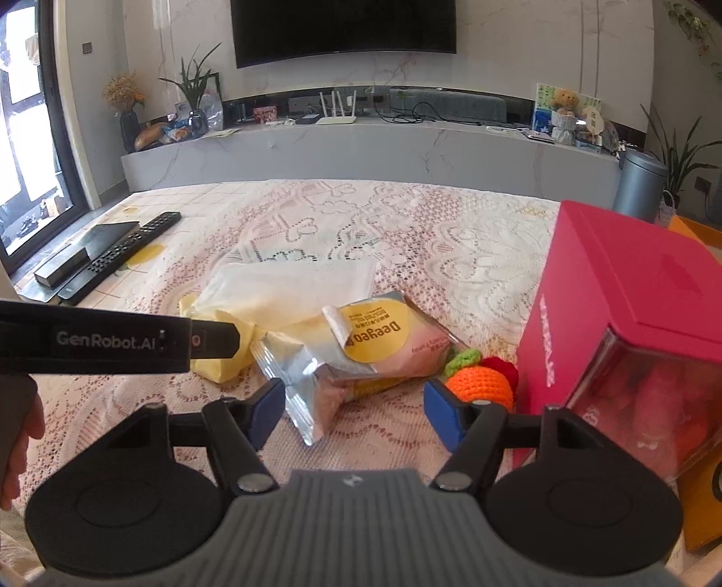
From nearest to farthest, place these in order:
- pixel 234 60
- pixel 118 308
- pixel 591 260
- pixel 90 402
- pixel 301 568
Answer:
pixel 301 568, pixel 591 260, pixel 90 402, pixel 118 308, pixel 234 60

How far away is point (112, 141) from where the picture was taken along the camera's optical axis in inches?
69.46

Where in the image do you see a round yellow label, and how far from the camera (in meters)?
[361,348], 0.194 meters

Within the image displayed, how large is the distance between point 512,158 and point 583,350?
157.6 centimetres

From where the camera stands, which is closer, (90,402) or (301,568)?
(301,568)

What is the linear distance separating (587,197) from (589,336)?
1724 millimetres

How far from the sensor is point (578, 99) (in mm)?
1215

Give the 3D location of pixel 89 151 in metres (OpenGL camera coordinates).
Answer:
(-1.882, 1.067, -1.634)

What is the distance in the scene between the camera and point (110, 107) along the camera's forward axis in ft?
5.321

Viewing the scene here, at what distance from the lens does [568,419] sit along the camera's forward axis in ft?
0.236

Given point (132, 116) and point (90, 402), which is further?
point (132, 116)

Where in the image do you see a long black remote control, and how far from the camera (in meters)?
(127, 253), 0.371 meters

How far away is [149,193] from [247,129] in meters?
1.262

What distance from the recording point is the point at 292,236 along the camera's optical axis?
1.221 ft

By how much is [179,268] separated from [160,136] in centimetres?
205.5

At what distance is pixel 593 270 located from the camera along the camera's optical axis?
107mm

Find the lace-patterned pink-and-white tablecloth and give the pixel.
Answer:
(406, 226)

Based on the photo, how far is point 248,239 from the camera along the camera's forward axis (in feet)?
1.230

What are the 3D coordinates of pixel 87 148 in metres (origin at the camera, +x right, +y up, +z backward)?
(-1.884, 1.084, -1.611)

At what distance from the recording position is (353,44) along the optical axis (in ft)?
4.285
